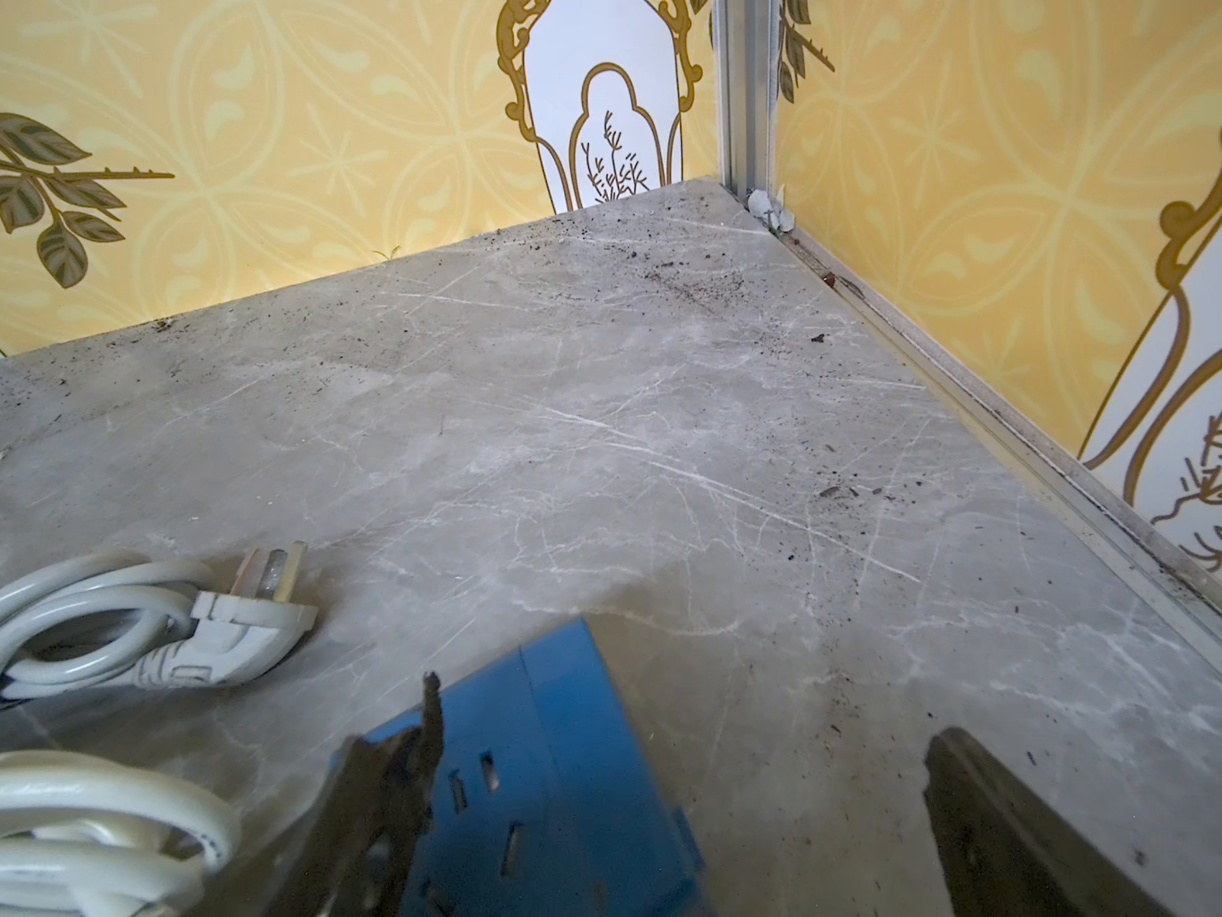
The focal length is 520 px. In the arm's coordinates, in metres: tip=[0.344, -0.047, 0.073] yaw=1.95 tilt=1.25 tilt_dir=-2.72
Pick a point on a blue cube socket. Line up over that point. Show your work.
Blue cube socket: pixel (557, 755)
Where the gripper would land: (696, 841)
Gap right in the picture ≈ -0.023 m
Gap up in the picture ≈ 0.002 m
Picture right, in the arm's axes = (cos(yaw), sin(yaw)) = (cos(1.95), sin(1.95)) = (-0.370, 0.929)
Picture up, in the arm's axes = (-sin(yaw), cos(yaw)) = (-0.929, -0.370)
Move = gap right · picture right + gap up · picture up = -0.023 · (-0.370, 0.929) + 0.002 · (-0.929, -0.370) = (0.007, -0.022) m
New position = tip + move = (0.344, -0.047) + (0.007, -0.022) = (0.351, -0.069) m
Length of the move = √(0.007² + (-0.022)²) = 0.023 m
Lined up before moving (within 0.02 m)? 0.023 ≥ 0.02, so no
